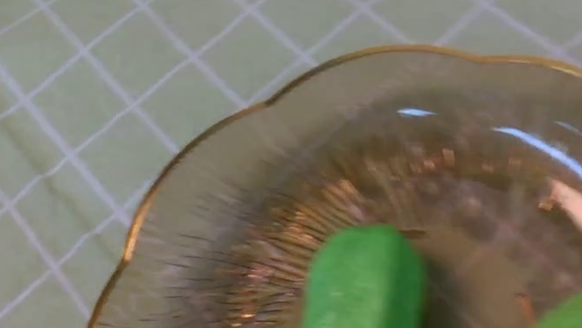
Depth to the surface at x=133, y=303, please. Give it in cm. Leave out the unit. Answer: 33.3
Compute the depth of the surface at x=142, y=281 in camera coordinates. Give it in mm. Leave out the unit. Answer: 338
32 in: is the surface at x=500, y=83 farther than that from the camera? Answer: No
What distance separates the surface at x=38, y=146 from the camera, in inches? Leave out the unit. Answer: 16.7
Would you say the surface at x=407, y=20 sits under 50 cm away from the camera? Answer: Yes
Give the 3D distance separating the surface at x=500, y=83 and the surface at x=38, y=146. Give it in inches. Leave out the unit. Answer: 9.5
